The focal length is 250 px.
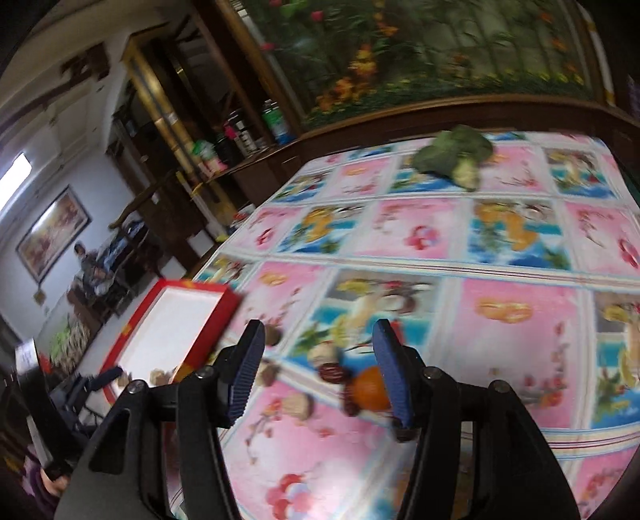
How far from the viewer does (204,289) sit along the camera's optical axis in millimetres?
366

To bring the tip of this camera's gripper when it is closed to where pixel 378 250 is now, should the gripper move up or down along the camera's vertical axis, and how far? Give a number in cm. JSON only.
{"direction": "up", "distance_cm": 5.2}

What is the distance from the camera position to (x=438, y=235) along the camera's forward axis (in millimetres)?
262

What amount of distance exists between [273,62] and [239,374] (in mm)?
1615

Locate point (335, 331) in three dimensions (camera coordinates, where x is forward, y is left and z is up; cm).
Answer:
(23.3, -1.7, -6.5)

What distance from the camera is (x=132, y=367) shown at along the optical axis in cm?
31.4

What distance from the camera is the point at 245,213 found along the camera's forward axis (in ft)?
6.57

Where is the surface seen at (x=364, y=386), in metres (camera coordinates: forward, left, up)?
(0.151, -0.032, -0.083)

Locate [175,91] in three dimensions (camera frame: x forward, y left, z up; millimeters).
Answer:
(1499, 1256, 1521)

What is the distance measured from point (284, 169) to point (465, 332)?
151.4cm

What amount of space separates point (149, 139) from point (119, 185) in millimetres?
1704

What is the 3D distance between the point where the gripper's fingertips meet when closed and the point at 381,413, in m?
0.09

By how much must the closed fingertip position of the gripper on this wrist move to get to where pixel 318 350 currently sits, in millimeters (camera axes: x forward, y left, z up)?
(70, 0, -36)

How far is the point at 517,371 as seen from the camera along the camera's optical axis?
12.3 cm

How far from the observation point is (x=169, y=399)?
0.211 ft

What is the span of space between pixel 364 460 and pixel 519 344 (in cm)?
14.5

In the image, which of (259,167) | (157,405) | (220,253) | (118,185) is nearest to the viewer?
(157,405)

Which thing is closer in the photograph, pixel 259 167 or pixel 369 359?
pixel 369 359

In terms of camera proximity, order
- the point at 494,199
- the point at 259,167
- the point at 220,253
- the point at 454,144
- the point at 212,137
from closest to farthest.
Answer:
the point at 494,199 → the point at 454,144 → the point at 220,253 → the point at 259,167 → the point at 212,137

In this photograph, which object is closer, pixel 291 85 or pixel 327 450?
pixel 327 450

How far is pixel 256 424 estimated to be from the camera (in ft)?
0.61

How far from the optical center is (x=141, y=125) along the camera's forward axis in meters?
2.59

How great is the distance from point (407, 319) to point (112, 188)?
552.7 centimetres

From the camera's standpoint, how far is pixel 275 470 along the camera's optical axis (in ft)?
0.48

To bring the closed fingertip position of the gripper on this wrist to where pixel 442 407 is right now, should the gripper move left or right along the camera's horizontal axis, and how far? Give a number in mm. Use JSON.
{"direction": "right", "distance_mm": 37}

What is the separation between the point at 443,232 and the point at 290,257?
0.22 metres

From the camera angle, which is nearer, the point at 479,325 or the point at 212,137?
the point at 479,325
